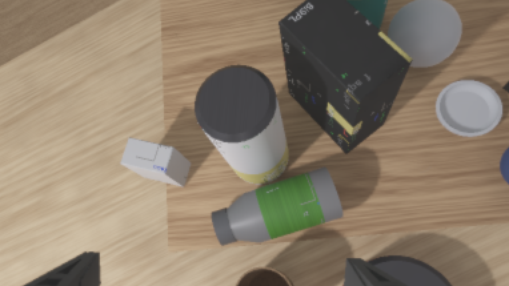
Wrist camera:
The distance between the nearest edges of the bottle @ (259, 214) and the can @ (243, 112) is 0.6 cm.
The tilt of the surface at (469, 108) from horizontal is 0 deg.
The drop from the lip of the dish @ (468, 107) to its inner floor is 0.7 cm.
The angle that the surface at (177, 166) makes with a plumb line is 0 deg.
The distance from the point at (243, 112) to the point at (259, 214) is 10.4 cm.
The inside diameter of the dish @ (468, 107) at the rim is 4.4 cm.
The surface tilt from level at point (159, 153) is 0 deg.
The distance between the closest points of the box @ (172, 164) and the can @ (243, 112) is 3.9 cm.
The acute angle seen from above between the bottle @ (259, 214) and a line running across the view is 17 deg.
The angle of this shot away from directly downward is 19 deg.
